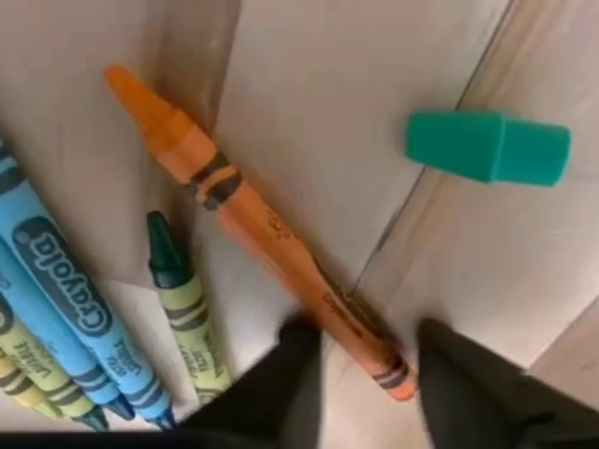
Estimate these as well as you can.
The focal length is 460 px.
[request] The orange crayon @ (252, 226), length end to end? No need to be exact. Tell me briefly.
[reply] My estimate is 93 millimeters.
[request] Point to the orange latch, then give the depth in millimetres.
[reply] I don't see any orange latch in this image.
